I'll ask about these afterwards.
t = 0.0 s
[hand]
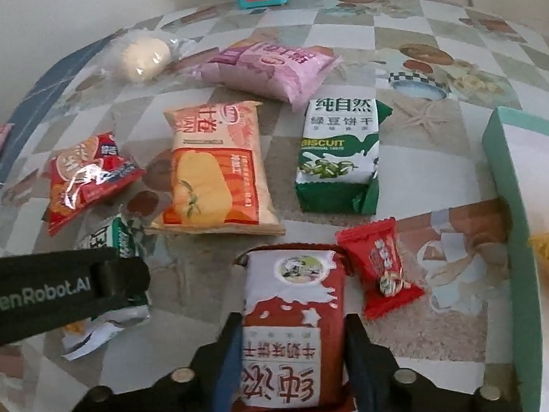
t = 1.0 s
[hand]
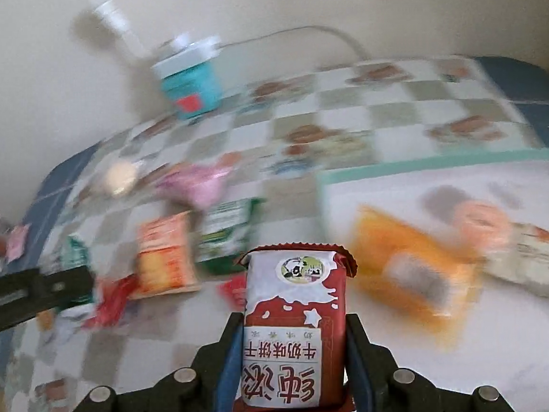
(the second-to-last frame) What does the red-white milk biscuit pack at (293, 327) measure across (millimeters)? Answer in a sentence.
It's about 38 millimeters across.
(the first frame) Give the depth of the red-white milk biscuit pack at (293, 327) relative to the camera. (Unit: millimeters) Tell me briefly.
Roughly 106 millimeters.
